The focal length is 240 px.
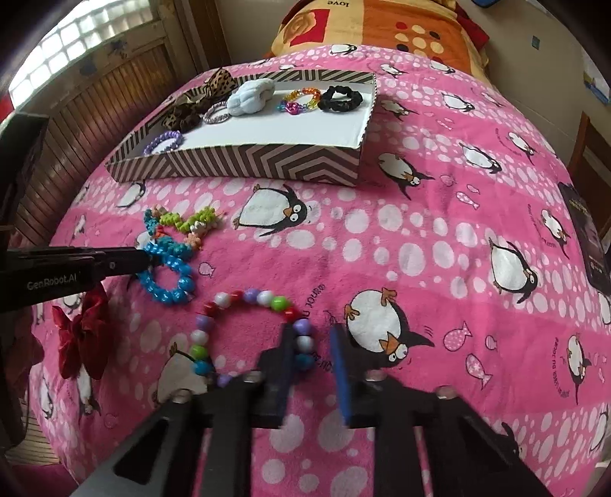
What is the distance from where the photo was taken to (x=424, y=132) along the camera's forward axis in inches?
8.18

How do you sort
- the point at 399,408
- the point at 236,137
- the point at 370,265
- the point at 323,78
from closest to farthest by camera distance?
the point at 399,408 → the point at 370,265 → the point at 236,137 → the point at 323,78

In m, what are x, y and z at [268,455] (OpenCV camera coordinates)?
(-0.021, 0.096, 0.094)

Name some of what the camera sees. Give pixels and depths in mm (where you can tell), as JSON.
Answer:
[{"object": "blanket", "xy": [439, 229], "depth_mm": 148}, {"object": "multicoloured bead bracelet", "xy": [250, 294]}]

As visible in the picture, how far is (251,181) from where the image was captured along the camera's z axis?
18.6cm

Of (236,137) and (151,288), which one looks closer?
(151,288)

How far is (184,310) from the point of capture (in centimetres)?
13.8

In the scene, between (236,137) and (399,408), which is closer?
(399,408)

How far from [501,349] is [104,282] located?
31.4 centimetres

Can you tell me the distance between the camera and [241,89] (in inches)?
9.33

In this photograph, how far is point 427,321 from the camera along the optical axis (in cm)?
12.0

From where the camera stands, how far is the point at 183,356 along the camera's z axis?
123 millimetres

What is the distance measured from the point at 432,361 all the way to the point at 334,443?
0.222ft

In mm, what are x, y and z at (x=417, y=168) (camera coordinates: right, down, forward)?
(98, -92, 179)

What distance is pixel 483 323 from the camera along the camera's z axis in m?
0.113

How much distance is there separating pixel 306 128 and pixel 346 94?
10.6 cm

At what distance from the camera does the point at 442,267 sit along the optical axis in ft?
0.440

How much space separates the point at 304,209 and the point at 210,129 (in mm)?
211
